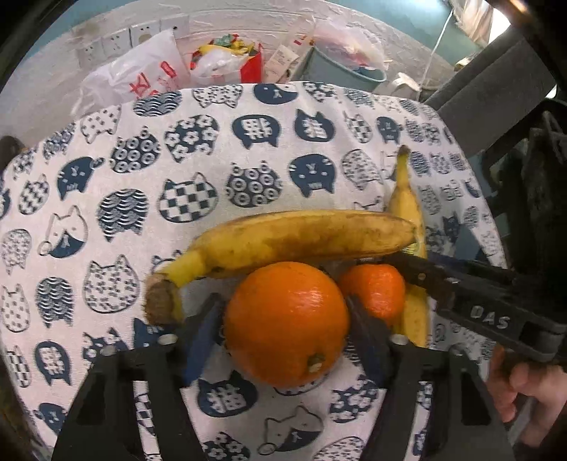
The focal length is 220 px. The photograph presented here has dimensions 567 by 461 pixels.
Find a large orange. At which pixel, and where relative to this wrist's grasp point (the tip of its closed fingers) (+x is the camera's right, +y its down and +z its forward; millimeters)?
[286,322], offset (2, -2, -49)

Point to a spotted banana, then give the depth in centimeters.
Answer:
(284, 241), 10.6 centimeters

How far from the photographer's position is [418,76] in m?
0.656

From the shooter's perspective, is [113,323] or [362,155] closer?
[113,323]

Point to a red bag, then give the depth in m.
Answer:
(247, 67), 0.371 m

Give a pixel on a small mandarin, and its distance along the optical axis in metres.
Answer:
(374, 289), 0.114 metres

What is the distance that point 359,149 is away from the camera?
0.570 ft

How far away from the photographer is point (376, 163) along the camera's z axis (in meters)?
0.185

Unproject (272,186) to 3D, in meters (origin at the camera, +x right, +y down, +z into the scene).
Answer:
(-0.007, -0.038, 0.154)

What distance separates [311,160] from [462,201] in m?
0.214

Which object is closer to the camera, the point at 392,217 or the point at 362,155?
the point at 392,217

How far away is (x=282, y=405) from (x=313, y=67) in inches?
27.60

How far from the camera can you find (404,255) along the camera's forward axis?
0.128 meters

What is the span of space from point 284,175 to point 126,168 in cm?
11.9

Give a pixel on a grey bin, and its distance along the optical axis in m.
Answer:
(340,67), 0.412 m

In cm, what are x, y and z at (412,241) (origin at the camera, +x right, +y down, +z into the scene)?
(8.7, 0.2, 12.7)

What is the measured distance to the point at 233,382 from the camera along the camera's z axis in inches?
4.38

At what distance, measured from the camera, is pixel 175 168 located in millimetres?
132

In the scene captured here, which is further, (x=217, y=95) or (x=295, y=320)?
(x=217, y=95)

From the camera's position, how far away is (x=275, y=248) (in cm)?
10.5

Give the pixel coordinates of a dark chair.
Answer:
[495, 92]

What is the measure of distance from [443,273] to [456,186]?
20.3 cm

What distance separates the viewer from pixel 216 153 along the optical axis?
0.141 meters
